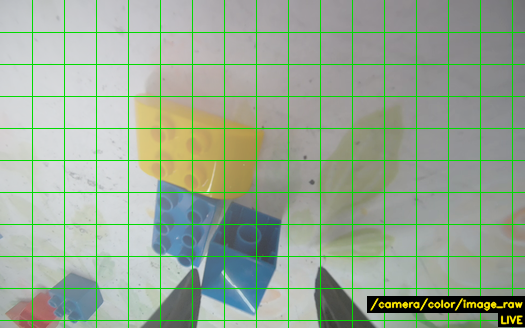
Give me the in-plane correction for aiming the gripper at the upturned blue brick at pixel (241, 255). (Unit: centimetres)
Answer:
left 0.8 cm / up 1.8 cm
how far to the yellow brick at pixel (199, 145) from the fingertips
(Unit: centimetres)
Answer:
approx. 6.8 cm
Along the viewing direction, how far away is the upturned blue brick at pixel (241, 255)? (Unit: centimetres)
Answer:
approx. 8.4 cm
